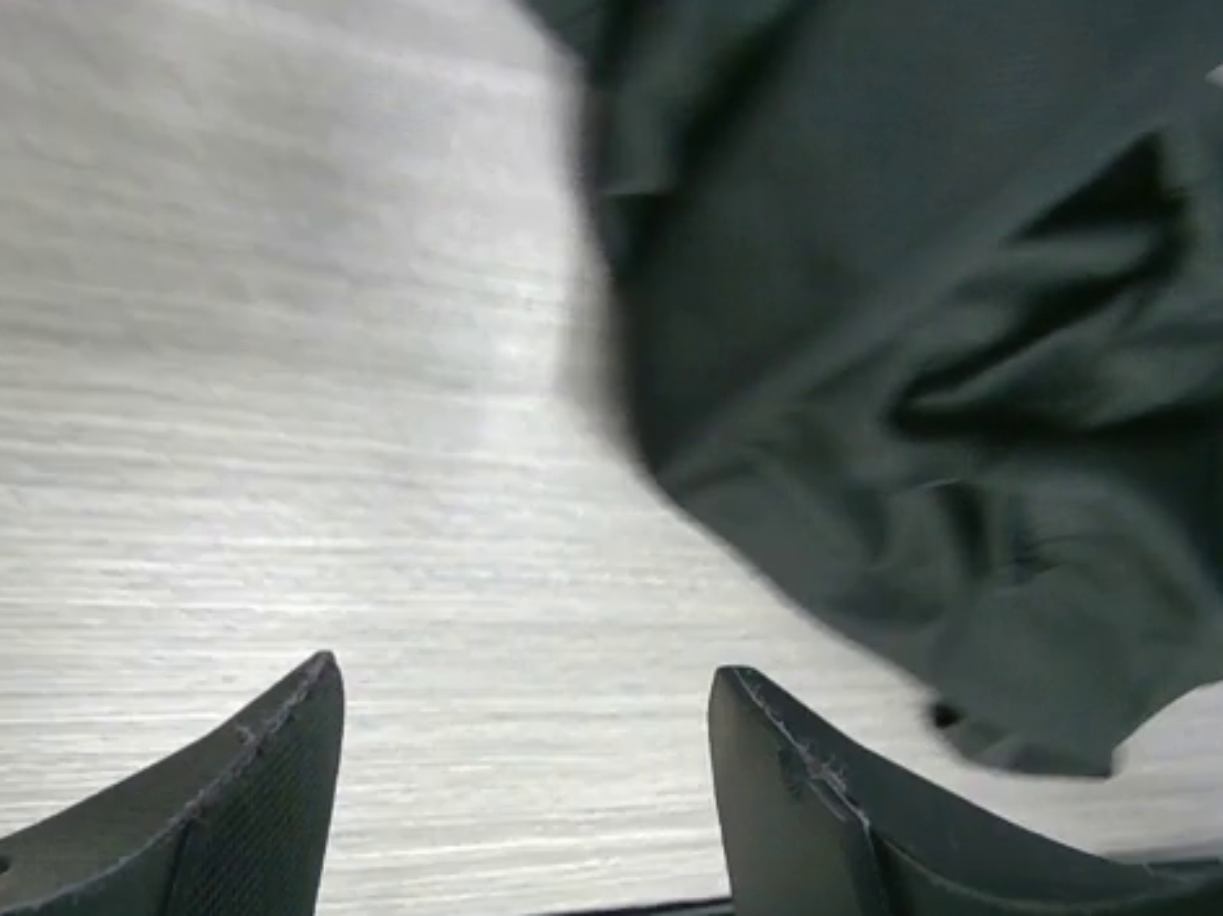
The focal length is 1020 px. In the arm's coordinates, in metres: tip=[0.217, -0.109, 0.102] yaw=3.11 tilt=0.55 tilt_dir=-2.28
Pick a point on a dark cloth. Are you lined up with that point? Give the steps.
Dark cloth: at (999, 311)
Going straight down, the gripper lands at: (386, 464)
Offset right in the picture: about 0.153 m
Offset up in the picture: about 0.026 m
Picture right, in the arm's axes = (cos(yaw), sin(yaw)) = (cos(3.11), sin(3.11)) = (-1.000, 0.032)
Picture up, in the arm's axes = (-sin(yaw), cos(yaw)) = (-0.032, -1.000)
Move = offset right * picture right + offset up * picture up = 0.153 * (-1.000, 0.032) + 0.026 * (-0.032, -1.000) = (-0.154, -0.021) m
Target = tip + move = (0.217, -0.109) + (-0.154, -0.021) = (0.063, -0.130) m
Length of the move = sqrt((-0.154)^2 + (-0.021)^2) = 0.155 m
Lined up (within 0.02 m)? 0.155 >= 0.02, so no
